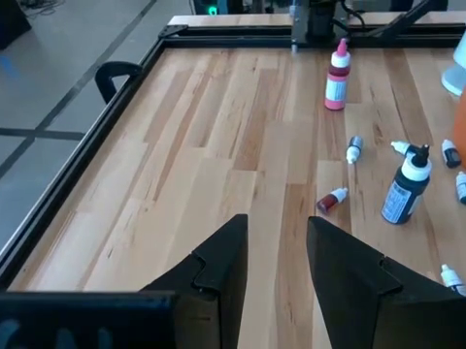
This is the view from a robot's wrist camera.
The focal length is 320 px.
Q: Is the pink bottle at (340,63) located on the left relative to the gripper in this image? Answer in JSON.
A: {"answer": false}
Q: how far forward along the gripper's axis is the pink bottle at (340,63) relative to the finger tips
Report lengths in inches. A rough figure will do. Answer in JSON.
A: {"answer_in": 16}
